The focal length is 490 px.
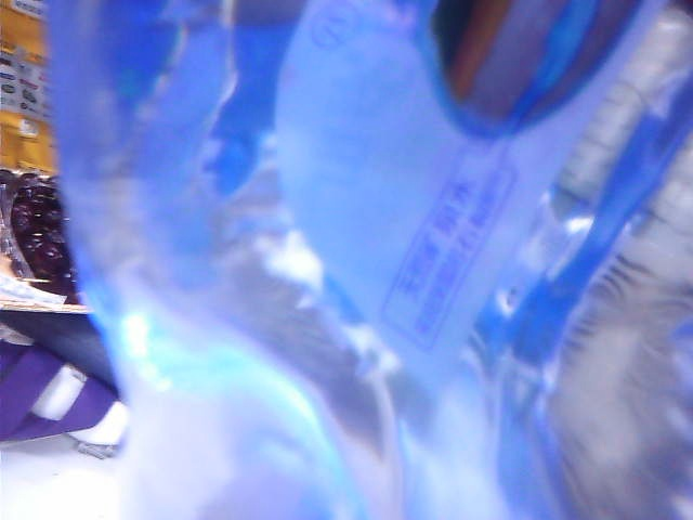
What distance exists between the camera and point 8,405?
0.41 m

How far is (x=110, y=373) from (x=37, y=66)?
421 millimetres

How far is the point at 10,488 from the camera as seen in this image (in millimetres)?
399

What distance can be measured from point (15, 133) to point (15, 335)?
1.169 ft

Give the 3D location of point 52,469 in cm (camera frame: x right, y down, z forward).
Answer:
(-26.2, 18.0, 42.5)

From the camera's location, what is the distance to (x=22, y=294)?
17.06 inches

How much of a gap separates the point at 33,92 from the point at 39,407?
42.5 cm

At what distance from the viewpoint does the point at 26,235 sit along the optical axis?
48.9 centimetres

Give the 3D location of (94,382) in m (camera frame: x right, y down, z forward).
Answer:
(-0.240, 0.112, 0.455)

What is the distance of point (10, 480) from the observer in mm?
403

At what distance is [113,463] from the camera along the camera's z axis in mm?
450

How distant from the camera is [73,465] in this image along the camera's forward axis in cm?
43.5

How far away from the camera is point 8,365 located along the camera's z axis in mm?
427

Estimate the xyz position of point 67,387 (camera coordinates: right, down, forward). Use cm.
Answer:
(-26.0, 11.4, 44.7)

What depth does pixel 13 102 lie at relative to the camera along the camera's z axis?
0.64 metres
